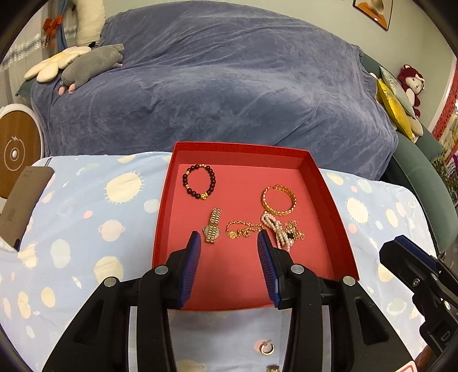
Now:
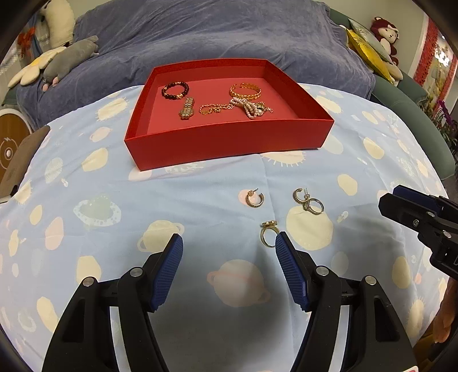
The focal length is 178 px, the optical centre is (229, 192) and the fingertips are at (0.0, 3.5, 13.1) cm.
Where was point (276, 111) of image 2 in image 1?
[307, 236]
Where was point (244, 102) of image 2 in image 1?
[277, 229]
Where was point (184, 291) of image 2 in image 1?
out of view
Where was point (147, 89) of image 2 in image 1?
[169, 180]
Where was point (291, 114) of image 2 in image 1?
[322, 242]
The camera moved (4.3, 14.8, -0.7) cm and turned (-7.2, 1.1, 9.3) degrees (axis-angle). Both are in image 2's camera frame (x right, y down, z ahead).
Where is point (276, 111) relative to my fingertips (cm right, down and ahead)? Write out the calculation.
Match in image 1: (307, 236)
Lens distortion: too large to triangulate
Depth by eye: about 26.3 cm
Right of the camera: about 7.7 cm
Down from the camera: about -13.3 cm
Offset = (right, down, depth) - fingertips = (7.7, -13.3, 26.3) - (0.0, 3.5, 13.1) = (7.7, -16.8, 13.2) cm
If I closed now, would that point be between the fingertips? no
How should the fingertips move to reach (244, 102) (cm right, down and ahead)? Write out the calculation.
Match in image 1: (277, 229)
Lens distortion: too large to triangulate
Depth by eye: about 24.6 cm
Right of the camera: about 2.2 cm
Down from the camera: about -13.7 cm
Offset = (right, down, depth) - fingertips = (2.2, -13.7, 24.6) - (0.0, 3.5, 13.1) = (2.2, -17.2, 11.5) cm
If I closed now, would that point be between the fingertips? no
